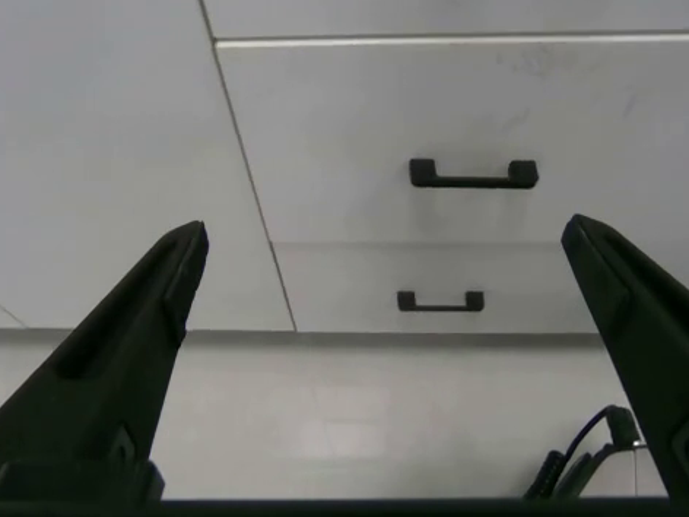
- I'd like the distance from the camera to the drawers at (475, 126). Use a full sentence.
- The depth at the drawers at (475, 126) is 37.2 cm.
- dist the spot at pixel (276, 485) to the drawers at (475, 126)? Use a full sentence.
- Measured in 3D, the distance from the spot at pixel (276, 485) to the drawers at (475, 126) is 50.8 cm.
- What is the distance between the camera and the spot at pixel (447, 156)? Use a full sentence.
- The range from the camera to the spot at pixel (447, 156) is 39.8 cm.
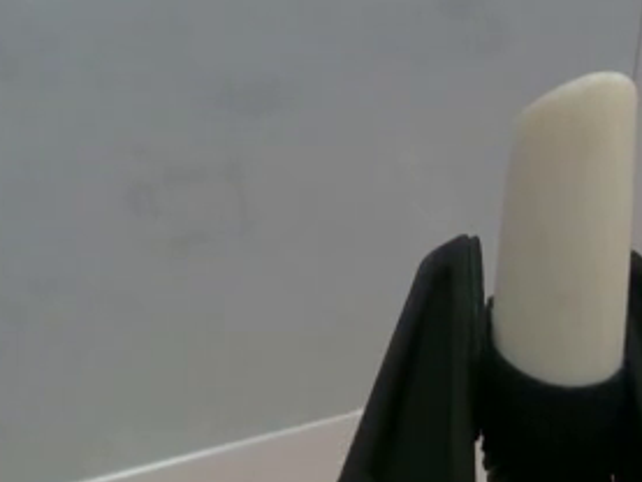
- I'd like the distance from the camera to the spot at pixel (256, 128). Use a full sentence.
- The depth at the spot at pixel (256, 128) is 43.4 cm.
- dist the spot at pixel (237, 269) to the spot at pixel (59, 225)? Use a full sentence.
- Measured in 3D, the distance from the spot at pixel (237, 269) to the spot at pixel (59, 225) is 9.6 cm.
- What is the distance between the camera and the spot at pixel (265, 156)? Use a full sentence.
- The range from the camera to the spot at pixel (265, 156) is 44.2 cm.
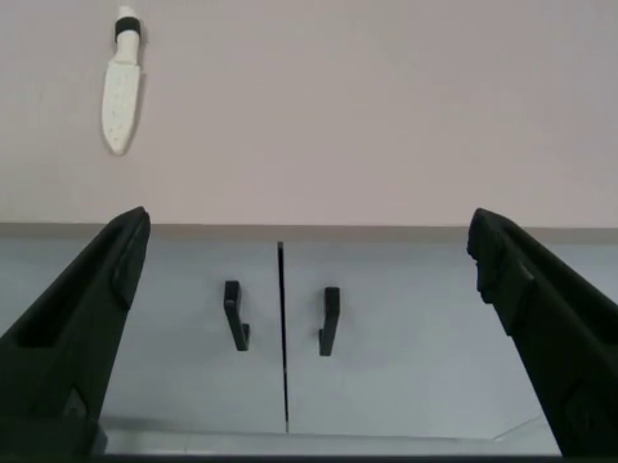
- I'd like the distance from the camera to the spot at pixel (234, 383). Use a full sentence.
- The depth at the spot at pixel (234, 383) is 57.7 cm.
- dist the knife at (121, 89) to the spot at pixel (300, 63)? Use a full sentence.
- Measured in 3D, the distance from the knife at (121, 89) to the spot at pixel (300, 63) is 15.0 cm.
- What is the distance between the camera and the knife at (121, 89)? Use a full sentence.
- The range from the camera to the knife at (121, 89) is 33.0 cm.
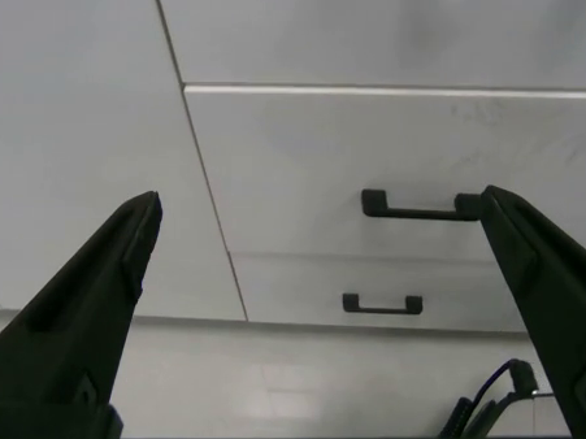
- I'd like the distance from the camera to the white drawer fronts at (437, 159). Use a full sentence.
- The depth at the white drawer fronts at (437, 159) is 34.3 cm.
- dist the spot at pixel (396, 37) to the white drawer fronts at (437, 159)? Use a full sentence.
- Measured in 3D, the distance from the spot at pixel (396, 37) to the white drawer fronts at (437, 159) is 11.4 cm.
- What is the distance between the camera and the spot at pixel (221, 401)? Use a full sentence.
- The range from the camera to the spot at pixel (221, 401) is 64.4 cm.
